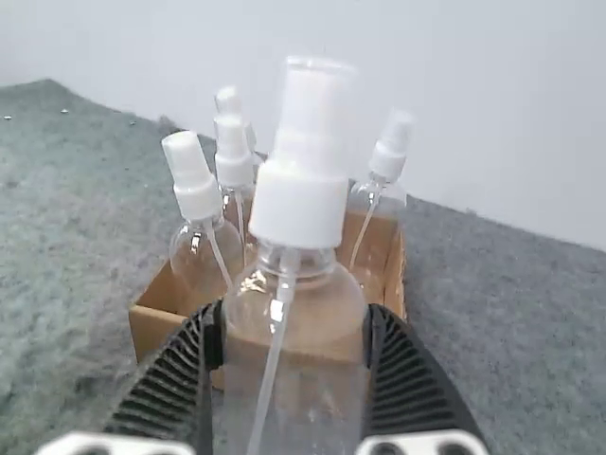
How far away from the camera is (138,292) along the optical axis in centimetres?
32.6

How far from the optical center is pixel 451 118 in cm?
42.7

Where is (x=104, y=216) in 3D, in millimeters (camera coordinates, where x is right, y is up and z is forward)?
(-193, 11, 399)

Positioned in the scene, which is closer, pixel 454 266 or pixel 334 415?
pixel 334 415

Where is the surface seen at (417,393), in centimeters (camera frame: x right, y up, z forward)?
(2.2, -3.4, 9.0)

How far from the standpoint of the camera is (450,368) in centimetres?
29.5

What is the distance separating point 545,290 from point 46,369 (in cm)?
38.2

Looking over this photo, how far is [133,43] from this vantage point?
52.9 cm

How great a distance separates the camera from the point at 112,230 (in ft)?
1.257

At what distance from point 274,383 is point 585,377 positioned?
0.915 ft

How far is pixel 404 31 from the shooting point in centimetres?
40.7

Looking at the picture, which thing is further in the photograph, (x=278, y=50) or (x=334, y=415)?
(x=278, y=50)

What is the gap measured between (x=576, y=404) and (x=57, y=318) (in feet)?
1.168

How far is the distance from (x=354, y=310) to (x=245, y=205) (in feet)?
0.583

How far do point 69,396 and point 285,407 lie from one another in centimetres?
19.6

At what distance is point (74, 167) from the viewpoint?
0.467 m

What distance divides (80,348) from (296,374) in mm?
225

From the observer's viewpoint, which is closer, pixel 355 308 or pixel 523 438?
pixel 355 308

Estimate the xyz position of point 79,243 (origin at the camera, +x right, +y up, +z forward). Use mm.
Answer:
(-199, -12, 366)

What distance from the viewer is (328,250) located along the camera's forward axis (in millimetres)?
113

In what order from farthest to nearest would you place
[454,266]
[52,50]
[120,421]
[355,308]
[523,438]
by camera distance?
1. [52,50]
2. [454,266]
3. [523,438]
4. [355,308]
5. [120,421]

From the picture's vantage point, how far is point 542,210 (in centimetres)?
43.3

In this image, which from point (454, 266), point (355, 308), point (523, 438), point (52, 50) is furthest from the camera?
point (52, 50)
